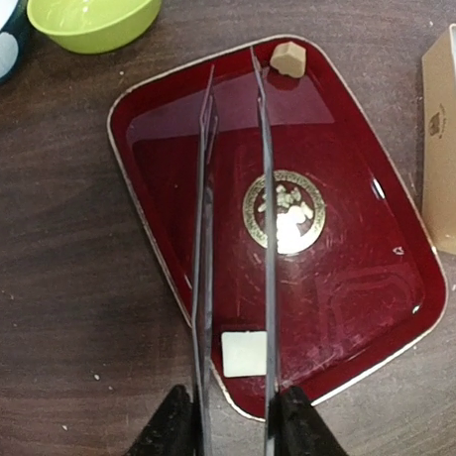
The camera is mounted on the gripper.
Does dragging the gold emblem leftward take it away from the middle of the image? no
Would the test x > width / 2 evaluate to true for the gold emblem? yes
